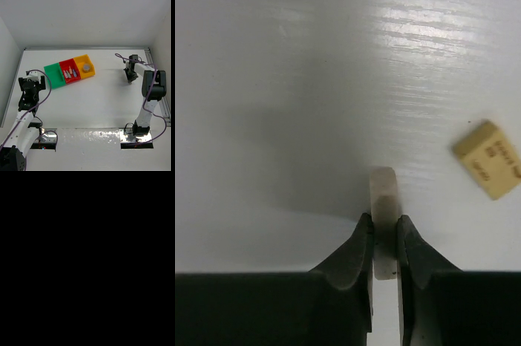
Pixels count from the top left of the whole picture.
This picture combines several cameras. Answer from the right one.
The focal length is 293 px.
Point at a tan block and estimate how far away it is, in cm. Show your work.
Pixel: (490, 159)
Edges: (469, 131), (513, 188)
Apparent size = sqrt((513 - 469)^2 + (188 - 131)^2) = 72 px
Physical size: about 3.5 cm
Depth = focal length * physical size / apparent size = 293 * 3.5 / 72 = 14.2 cm
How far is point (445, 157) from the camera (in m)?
0.138
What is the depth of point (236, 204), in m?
0.133
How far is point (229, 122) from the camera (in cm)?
11.4
